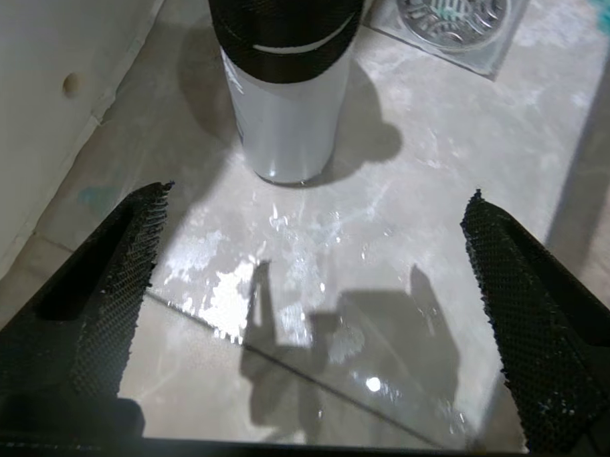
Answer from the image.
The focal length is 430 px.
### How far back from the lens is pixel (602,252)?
231 mm.

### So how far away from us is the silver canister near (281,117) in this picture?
198 mm.

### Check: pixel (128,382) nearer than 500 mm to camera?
Yes.

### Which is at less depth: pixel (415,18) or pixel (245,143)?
Pixel (245,143).

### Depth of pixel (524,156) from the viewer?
308 mm.

